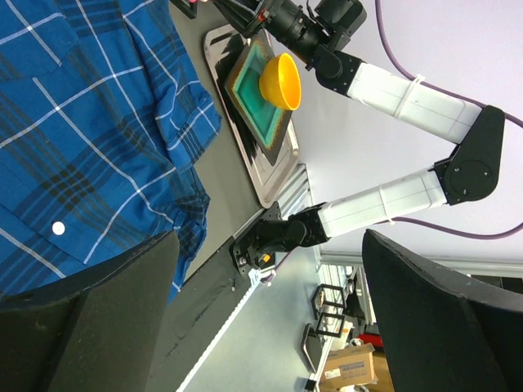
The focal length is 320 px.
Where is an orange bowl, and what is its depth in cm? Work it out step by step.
Pixel: (279, 80)
Opposite edges: (280, 55), (280, 108)
Span in pixels = 108 - 55 = 53 px
Real span ≈ 9.9 cm
Depth = focal length * real span / span in pixels = 320 * 9.9 / 53 = 59.8 cm
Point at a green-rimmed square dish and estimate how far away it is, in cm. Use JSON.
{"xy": [249, 93], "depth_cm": 62.0}
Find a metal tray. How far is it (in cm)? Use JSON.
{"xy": [265, 180], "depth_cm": 69.0}
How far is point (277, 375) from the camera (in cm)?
70.1
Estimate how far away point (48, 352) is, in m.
0.064
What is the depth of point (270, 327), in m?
0.677
